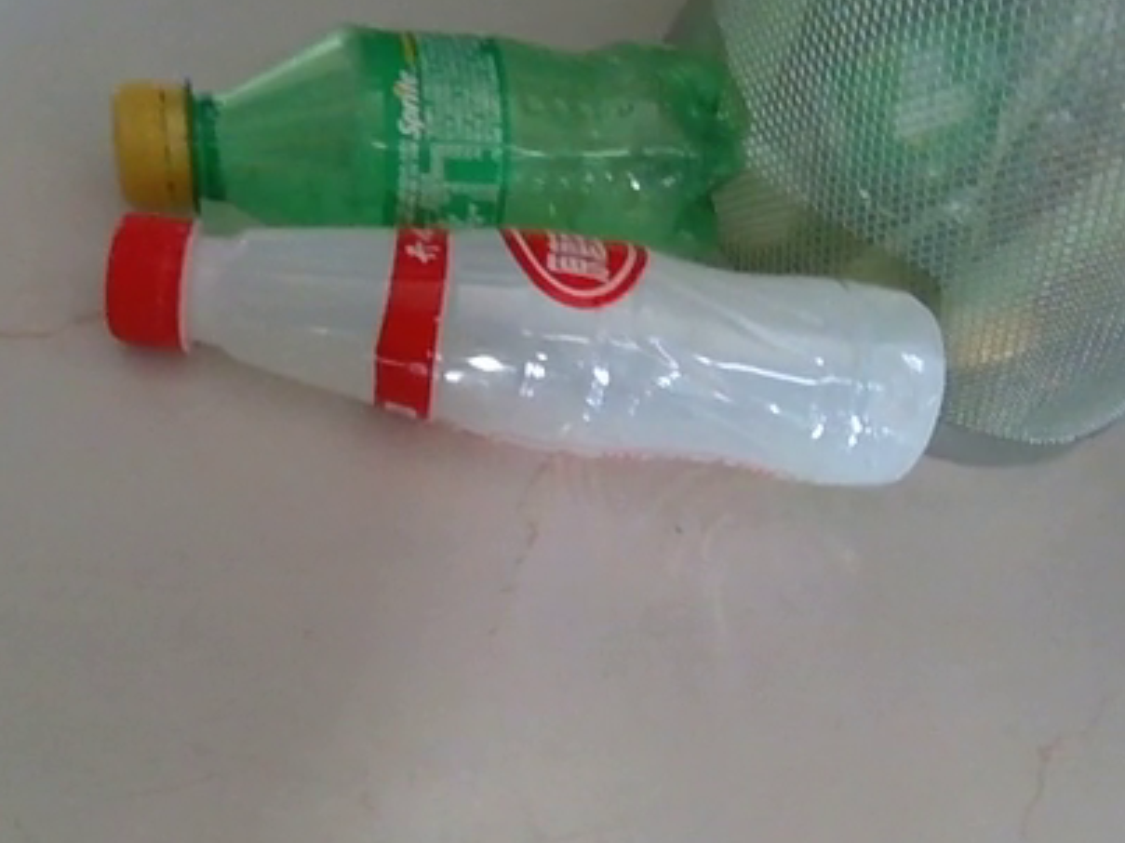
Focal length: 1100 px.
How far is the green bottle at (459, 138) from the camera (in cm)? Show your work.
Physical size ≈ 14.8 cm
Endpoints: (185, 121), (742, 157)
Size in the image = sqrt((742 - 185)^2 + (157 - 121)^2) = 558 px
Distance = focal length * physical size / size in the image = 1100 * 14.8 / 558 = 29.2 cm
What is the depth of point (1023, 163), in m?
0.267
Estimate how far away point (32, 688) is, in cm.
21.9
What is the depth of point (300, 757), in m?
0.233
